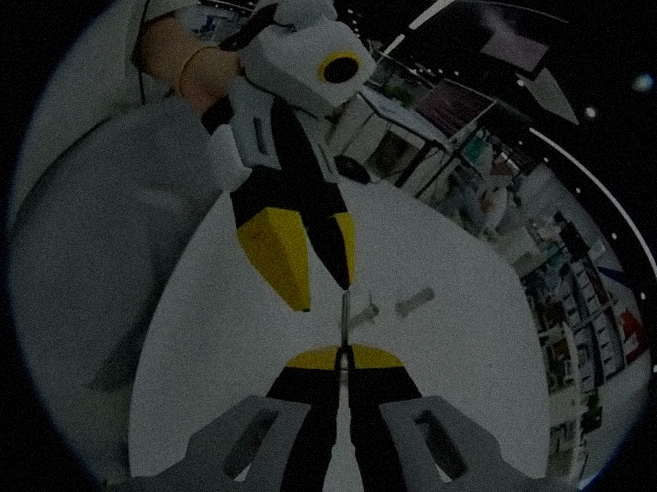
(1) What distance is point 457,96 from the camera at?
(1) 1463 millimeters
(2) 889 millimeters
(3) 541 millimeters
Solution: (3) 541 millimeters
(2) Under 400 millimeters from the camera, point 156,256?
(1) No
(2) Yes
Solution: (2) Yes
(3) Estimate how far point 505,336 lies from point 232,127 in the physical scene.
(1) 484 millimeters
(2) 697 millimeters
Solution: (2) 697 millimeters
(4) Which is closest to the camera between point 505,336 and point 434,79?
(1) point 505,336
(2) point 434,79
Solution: (1) point 505,336
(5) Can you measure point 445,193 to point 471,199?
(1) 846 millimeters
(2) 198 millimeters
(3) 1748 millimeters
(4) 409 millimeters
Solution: (4) 409 millimeters
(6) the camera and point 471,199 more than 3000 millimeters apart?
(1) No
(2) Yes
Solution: (1) No
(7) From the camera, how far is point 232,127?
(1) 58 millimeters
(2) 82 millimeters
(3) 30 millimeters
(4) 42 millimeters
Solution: (2) 82 millimeters
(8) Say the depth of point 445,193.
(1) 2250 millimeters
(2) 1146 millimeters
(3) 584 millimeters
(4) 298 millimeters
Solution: (1) 2250 millimeters
